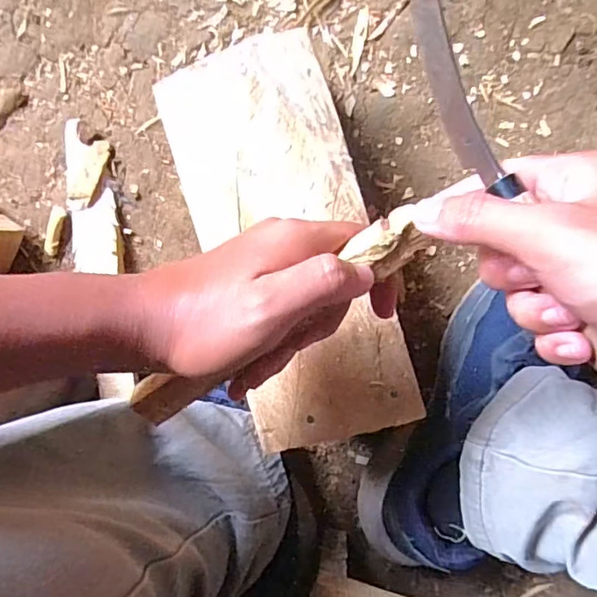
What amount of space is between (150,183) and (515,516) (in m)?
0.41

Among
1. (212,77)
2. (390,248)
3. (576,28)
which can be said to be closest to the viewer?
(390,248)

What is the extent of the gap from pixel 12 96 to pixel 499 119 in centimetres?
44.4

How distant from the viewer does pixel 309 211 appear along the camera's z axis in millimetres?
366

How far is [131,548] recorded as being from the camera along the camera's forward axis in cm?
26.7

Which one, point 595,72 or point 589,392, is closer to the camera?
point 589,392

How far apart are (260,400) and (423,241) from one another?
180 mm

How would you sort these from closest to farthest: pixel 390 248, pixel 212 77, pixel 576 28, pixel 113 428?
pixel 390 248 → pixel 113 428 → pixel 212 77 → pixel 576 28

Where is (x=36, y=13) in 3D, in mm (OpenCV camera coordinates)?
(-241, -261, 498)

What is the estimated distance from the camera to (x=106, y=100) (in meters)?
0.50

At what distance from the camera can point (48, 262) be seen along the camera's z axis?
532 millimetres

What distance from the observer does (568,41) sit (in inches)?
17.74

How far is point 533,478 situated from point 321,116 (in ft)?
0.88

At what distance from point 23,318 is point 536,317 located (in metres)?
0.20

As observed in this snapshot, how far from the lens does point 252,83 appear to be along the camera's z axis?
0.36m

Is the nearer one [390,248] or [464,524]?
[390,248]

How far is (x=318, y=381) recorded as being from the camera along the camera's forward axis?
14.76 inches

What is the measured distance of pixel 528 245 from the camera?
201 millimetres

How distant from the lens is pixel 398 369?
368 mm

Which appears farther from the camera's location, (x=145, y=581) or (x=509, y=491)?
(x=509, y=491)

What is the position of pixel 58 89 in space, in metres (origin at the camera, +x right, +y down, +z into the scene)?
(-0.224, -0.195, 0.507)

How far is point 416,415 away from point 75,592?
0.771 ft

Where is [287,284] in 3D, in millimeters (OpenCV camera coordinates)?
(-5, -6, 227)
